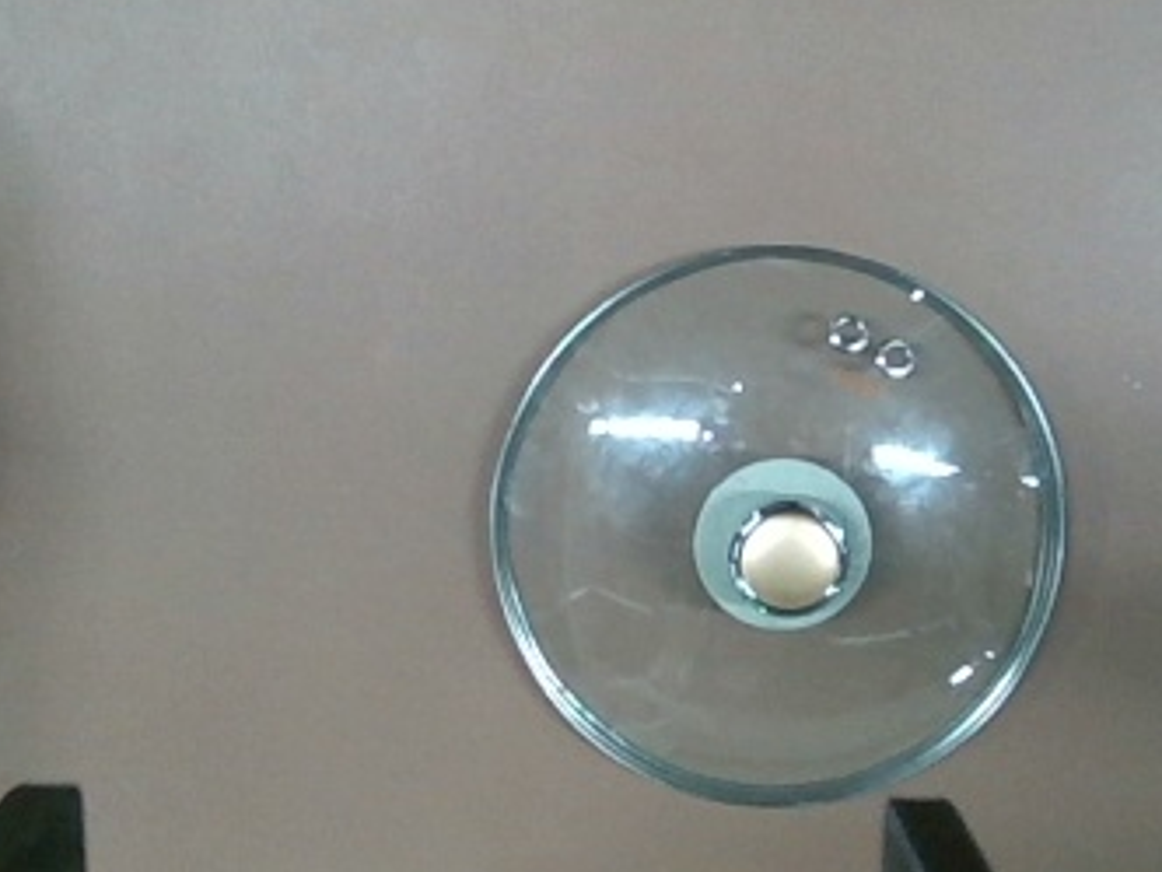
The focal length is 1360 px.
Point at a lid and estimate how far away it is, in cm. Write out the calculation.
Pixel: (782, 485)
Endpoints: (491, 525), (1062, 525)
Size in pixels = 1062 - 491 = 571 px
Physical size: about 24.0 cm
Depth = focal length * physical size / size in pixels = 1360 * 24.0 / 571 = 57.2 cm
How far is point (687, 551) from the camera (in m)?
0.577
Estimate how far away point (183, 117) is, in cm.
57.0
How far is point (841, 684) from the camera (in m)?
0.580
